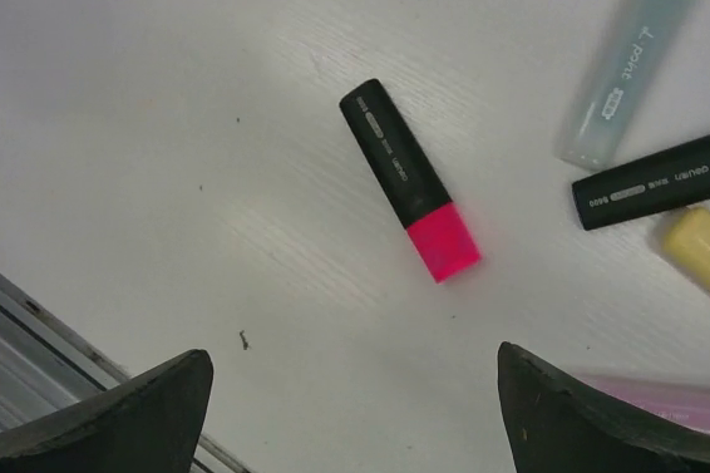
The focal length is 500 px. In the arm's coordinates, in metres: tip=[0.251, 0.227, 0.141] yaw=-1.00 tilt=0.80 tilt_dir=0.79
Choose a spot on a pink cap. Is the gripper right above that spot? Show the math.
Pink cap: pixel (440, 239)
Spot straight below the gripper: (412, 306)
Gap right in the image ≈ 0.017 m
Gap up in the image ≈ 0.036 m
Image right, in the arm's axes = (cos(yaw), sin(yaw)) = (cos(-1.00), sin(-1.00)) = (0.540, -0.841)
Image up, in the arm's axes = (-sin(yaw), cos(yaw)) = (0.841, 0.540)
Move = gap right · image right + gap up · image up = 0.017 · (0.540, -0.841) + 0.036 · (0.841, 0.540) = (0.039, 0.005) m
New position = tip + move = (0.251, 0.227) + (0.039, 0.005) = (0.290, 0.232) m
Length of the move = √(0.039² + 0.005²) = 0.039 m
Lined up (within 0.02 m)? 0.039 ≥ 0.02, so no
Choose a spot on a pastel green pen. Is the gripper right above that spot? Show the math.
Pastel green pen: pixel (652, 14)
Spot straight below the gripper: (412, 306)
Gap right in the image ≈ 0.111 m
Gap up in the image ≈ 0.133 m
Image right, in the arm's axes = (cos(yaw), sin(yaw)) = (cos(-1.00), sin(-1.00)) = (0.540, -0.841)
Image up, in the arm's axes = (-sin(yaw), cos(yaw)) = (0.841, 0.540)
Move = gap right · image right + gap up · image up = 0.111 · (0.540, -0.841) + 0.133 · (0.841, 0.540) = (0.172, -0.022) m
New position = tip + move = (0.251, 0.227) + (0.172, -0.022) = (0.423, 0.205) m
Length of the move = √(0.172² + (-0.022)²) = 0.173 m
Lined up (within 0.02 m)? 0.173 ≥ 0.02, so no
